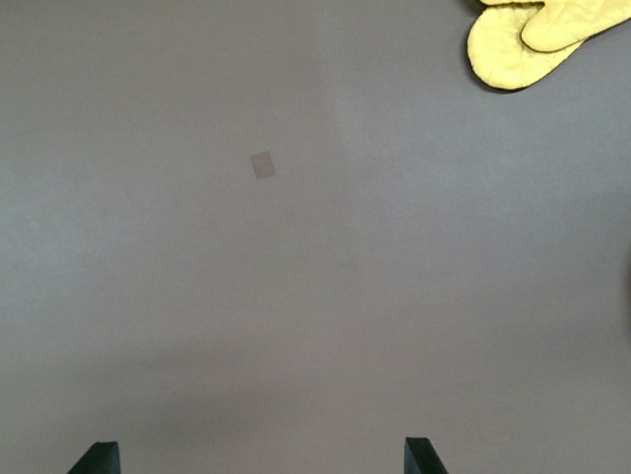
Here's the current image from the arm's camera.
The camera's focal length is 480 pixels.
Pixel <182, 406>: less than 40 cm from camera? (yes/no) no
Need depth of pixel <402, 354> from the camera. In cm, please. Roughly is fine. 58 cm
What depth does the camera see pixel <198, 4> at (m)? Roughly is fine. 0.59 m
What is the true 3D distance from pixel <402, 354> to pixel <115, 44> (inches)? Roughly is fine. 20 in
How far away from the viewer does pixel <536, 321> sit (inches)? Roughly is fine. 23 in
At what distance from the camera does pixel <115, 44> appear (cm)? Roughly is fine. 59 cm
